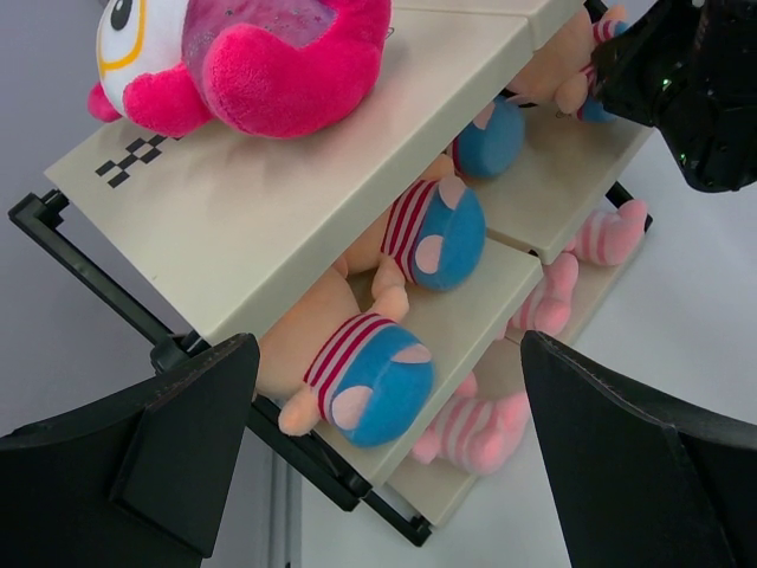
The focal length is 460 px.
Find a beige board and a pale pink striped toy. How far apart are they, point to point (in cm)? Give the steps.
Beige board: at (232, 221), depth ≈ 22.0 cm
Pale pink striped toy: at (608, 237), depth ≈ 53.8 cm
Gap in the image plane ≈ 33.6 cm
Depth gap = 53.8 − 22.0 = 31.8 cm
Distance = √(gap in the image plane² + depth gap²) = √(33.6² + 31.8²) = 46.3 cm
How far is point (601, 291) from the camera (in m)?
0.577
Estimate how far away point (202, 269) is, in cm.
20.6
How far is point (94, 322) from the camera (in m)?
0.443
